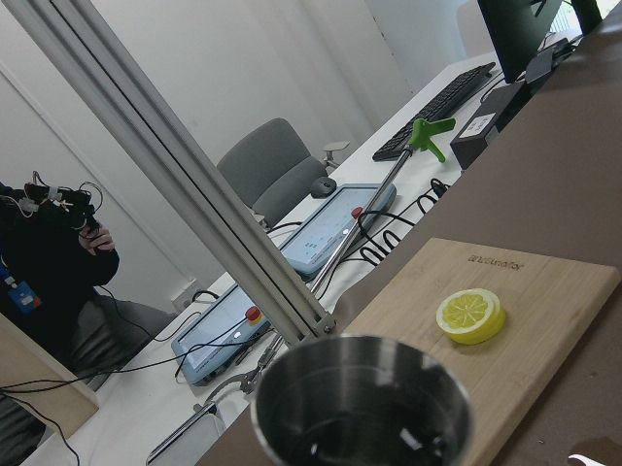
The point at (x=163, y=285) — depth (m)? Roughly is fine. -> The depth is 2.45 metres.
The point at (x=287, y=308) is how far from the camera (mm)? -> I'd say 566 millimetres.
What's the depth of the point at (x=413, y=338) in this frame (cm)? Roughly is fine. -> 49 centimetres or so.
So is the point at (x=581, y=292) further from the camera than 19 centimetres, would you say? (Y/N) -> Y.
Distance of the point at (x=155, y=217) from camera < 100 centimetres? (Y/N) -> N.
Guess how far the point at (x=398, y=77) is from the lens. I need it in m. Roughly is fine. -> It's 2.29 metres away.
